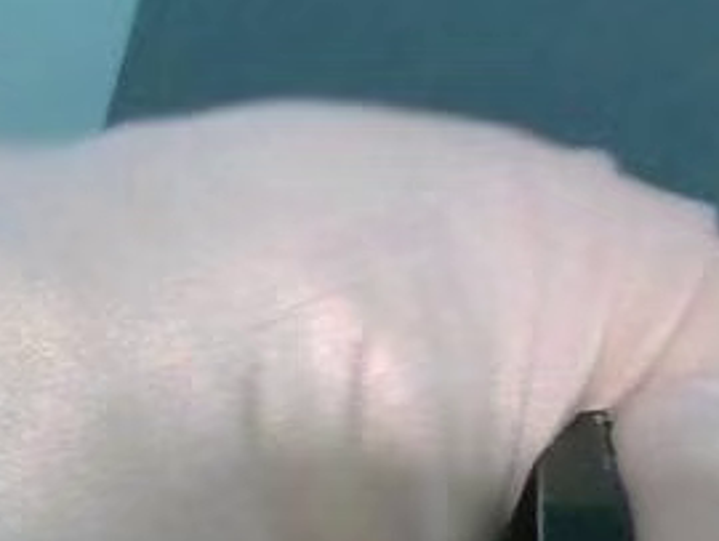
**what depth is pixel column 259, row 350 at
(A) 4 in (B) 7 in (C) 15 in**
A

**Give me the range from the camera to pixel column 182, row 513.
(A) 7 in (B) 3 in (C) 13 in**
B

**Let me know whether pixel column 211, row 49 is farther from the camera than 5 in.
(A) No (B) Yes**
B

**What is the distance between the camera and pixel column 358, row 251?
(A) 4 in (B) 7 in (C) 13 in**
A

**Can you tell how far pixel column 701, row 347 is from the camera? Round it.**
4 in

